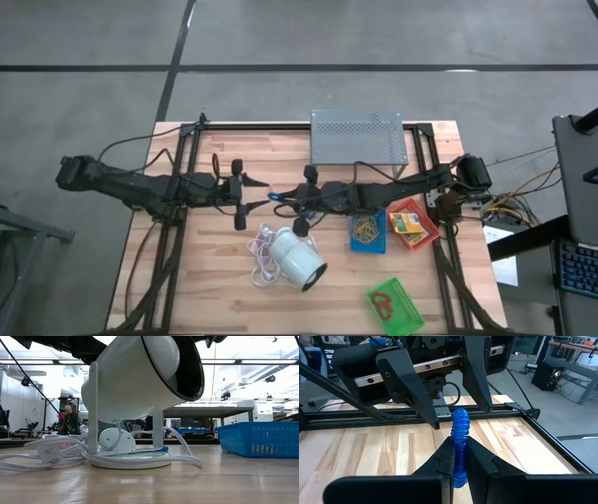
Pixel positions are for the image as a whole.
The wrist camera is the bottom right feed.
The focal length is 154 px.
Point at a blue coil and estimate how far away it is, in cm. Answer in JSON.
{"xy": [459, 441], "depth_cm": 9.3}
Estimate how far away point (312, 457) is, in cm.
36.2
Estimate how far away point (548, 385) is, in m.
2.985
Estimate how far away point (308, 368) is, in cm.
35.7
